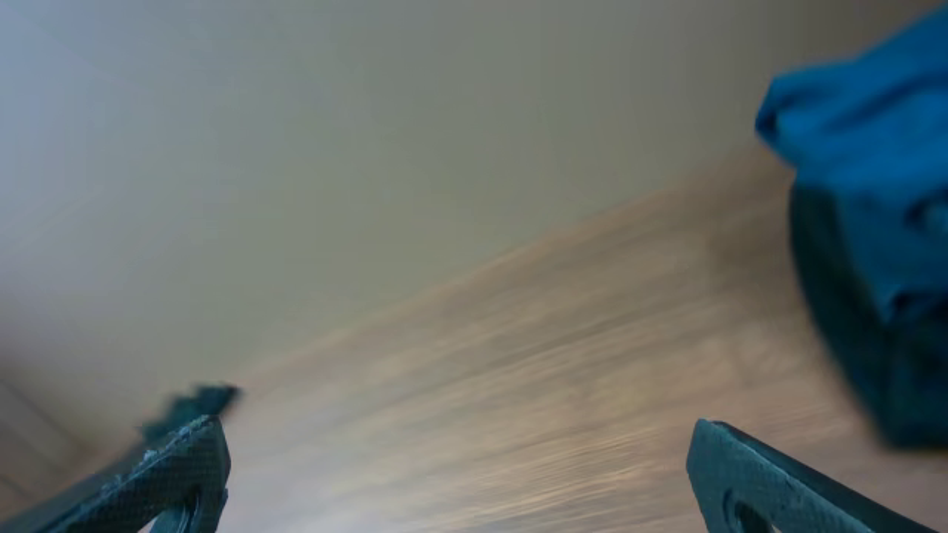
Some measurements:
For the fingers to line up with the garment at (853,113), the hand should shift 21 cm to the right.
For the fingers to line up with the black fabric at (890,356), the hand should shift 21 cm to the right.
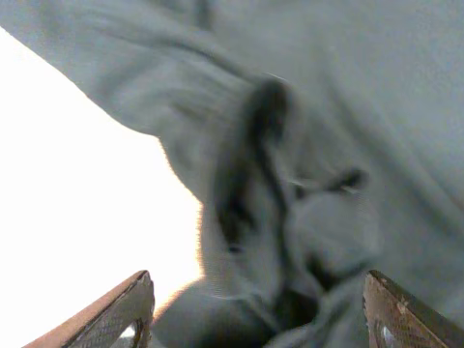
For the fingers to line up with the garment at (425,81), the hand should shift 12 cm to the right.
